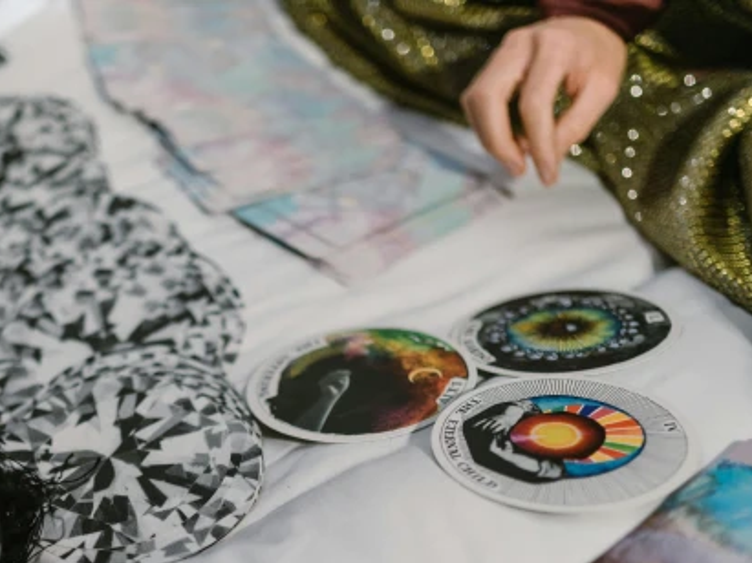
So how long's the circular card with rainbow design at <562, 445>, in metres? 0.11
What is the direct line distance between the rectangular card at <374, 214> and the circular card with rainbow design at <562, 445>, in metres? 0.22
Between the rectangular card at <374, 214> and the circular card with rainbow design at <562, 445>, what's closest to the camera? circular card with rainbow design
